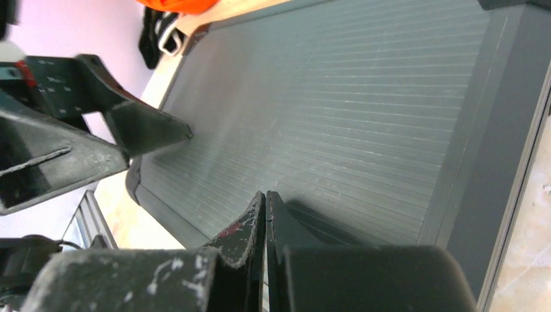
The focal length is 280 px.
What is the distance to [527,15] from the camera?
0.354ft

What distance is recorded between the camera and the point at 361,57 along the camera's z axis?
154 mm

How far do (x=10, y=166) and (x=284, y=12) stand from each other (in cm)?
21.3

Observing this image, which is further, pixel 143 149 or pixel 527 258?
pixel 143 149

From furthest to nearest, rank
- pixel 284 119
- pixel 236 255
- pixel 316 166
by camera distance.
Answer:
1. pixel 284 119
2. pixel 316 166
3. pixel 236 255

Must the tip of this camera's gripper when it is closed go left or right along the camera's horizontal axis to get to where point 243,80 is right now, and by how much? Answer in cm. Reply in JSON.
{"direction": "left", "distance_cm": 2.1}

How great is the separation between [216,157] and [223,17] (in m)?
0.33

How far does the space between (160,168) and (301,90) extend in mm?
164

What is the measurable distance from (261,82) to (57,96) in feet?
0.53

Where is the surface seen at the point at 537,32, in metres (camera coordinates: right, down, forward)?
(0.100, -0.048, 0.107)

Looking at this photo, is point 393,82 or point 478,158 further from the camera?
point 393,82

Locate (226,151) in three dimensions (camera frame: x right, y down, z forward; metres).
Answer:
(-0.036, -0.005, 0.206)

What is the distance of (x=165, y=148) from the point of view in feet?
0.90

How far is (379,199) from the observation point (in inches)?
4.69

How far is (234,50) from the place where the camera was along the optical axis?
0.825 feet

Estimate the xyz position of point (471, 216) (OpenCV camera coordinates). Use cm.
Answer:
(6.9, 2.1, 9.9)

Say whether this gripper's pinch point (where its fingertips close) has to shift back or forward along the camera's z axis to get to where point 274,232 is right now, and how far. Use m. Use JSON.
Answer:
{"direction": "back", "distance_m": 0.058}

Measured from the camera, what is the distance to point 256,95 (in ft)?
0.67

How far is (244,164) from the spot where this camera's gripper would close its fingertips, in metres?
0.04

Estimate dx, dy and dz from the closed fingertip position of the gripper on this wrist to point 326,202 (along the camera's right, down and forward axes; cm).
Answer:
(2.8, 0.1, -1.3)

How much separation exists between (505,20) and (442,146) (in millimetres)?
57

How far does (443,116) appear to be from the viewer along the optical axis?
0.11 meters

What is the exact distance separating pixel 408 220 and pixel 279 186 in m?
0.07

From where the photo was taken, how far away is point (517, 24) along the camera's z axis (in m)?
0.11

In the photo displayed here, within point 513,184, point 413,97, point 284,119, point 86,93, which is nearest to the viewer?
point 513,184

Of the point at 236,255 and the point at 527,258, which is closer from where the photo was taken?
the point at 236,255

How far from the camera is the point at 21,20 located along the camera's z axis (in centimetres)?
55.2
